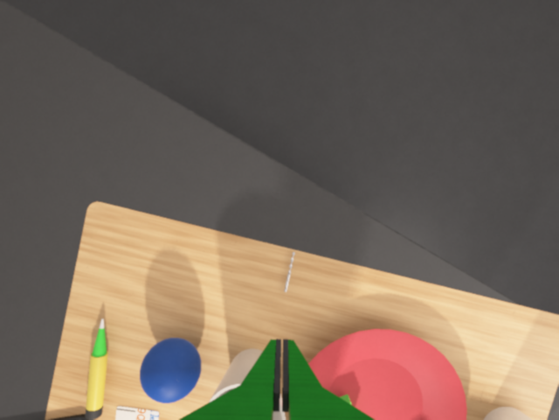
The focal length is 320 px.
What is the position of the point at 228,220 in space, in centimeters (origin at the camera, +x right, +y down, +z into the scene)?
(-6.2, 1.2, 38.6)

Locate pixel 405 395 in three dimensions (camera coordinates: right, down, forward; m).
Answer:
(0.156, 0.228, 0.394)

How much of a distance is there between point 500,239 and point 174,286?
3.404ft

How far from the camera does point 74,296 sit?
39.4 centimetres

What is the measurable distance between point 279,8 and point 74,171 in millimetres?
850

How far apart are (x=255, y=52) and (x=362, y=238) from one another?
2.645 ft

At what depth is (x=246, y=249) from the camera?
0.387m

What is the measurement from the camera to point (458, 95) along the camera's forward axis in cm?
98.3

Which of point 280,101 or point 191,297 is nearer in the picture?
point 191,297

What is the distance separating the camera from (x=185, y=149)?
38.0 centimetres

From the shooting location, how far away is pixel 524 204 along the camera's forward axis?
1.005 metres

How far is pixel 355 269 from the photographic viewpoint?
0.388 m

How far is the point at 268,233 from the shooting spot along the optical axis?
38.6cm

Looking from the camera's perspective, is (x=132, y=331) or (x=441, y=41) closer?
(x=132, y=331)

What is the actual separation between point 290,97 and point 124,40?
0.539 m

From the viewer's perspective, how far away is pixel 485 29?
96.8cm
